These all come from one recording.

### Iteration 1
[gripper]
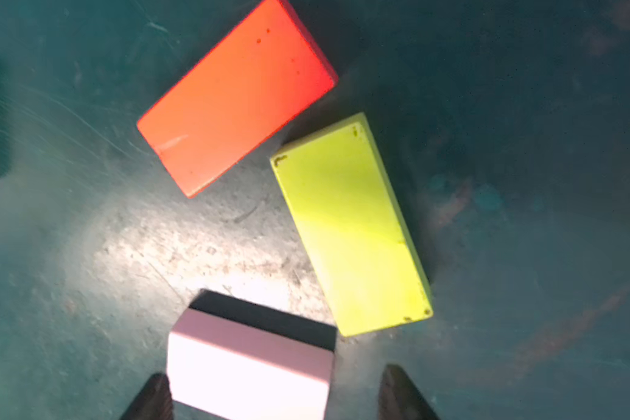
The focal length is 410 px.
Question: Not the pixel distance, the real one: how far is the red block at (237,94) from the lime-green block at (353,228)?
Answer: 51 millimetres


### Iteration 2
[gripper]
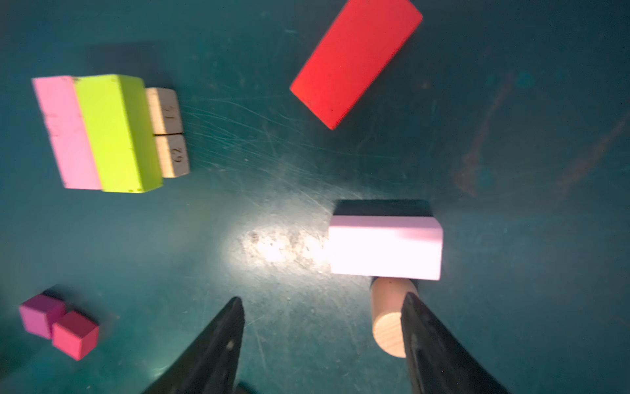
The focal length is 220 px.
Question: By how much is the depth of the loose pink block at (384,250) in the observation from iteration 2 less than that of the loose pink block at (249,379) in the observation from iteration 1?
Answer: 24 millimetres

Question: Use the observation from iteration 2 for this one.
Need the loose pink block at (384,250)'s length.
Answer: 60 millimetres

